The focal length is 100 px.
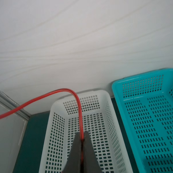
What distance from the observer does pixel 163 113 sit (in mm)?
408

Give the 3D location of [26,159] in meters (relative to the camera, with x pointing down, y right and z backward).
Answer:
(0.308, -0.273, -0.433)

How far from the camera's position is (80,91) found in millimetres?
485

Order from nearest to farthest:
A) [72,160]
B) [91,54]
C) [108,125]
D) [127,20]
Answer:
1. [72,160]
2. [127,20]
3. [91,54]
4. [108,125]

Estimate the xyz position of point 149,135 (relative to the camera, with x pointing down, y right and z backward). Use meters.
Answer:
(0.166, 0.229, -0.374)

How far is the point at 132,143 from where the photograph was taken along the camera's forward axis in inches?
11.15

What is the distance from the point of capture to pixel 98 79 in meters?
0.44

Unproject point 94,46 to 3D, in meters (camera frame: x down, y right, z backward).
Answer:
(-0.129, 0.028, -0.329)

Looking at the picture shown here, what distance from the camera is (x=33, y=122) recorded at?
21.52 inches

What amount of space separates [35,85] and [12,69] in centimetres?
10.6

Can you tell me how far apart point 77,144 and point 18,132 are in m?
0.61

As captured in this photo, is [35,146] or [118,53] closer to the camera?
[118,53]

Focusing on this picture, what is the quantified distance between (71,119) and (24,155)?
0.26m

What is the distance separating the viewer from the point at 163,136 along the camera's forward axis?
1.191 feet

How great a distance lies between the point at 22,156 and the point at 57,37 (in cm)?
51.9

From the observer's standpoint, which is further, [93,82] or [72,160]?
[93,82]

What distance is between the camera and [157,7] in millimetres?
273

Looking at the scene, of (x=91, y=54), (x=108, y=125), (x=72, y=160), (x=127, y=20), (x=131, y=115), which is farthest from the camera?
(x=131, y=115)

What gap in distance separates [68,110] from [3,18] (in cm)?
39.4

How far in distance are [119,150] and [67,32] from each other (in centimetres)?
36.1

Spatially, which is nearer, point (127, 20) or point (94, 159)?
point (94, 159)

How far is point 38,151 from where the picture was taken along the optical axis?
0.44m

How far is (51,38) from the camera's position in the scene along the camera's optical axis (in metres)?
0.29
